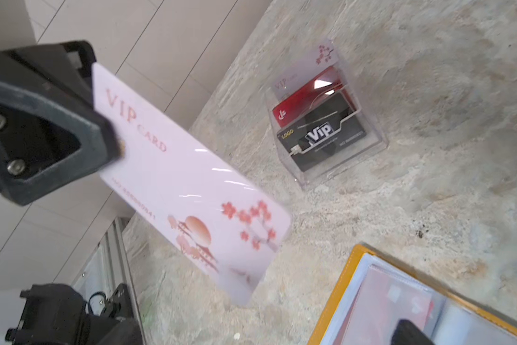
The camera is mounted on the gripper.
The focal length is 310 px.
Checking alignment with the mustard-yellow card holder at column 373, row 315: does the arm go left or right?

right

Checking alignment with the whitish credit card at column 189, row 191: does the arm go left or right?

left

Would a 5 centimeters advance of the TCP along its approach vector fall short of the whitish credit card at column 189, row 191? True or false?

false

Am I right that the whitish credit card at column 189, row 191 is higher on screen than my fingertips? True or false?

true

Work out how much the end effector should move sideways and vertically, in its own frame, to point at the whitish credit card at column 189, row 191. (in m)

left by 0.024 meters / up by 0.029 meters

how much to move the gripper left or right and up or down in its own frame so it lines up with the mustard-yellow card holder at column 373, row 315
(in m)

right by 0.091 meters / down by 0.125 meters

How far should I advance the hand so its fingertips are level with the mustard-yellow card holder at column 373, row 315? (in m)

about 0.106 meters

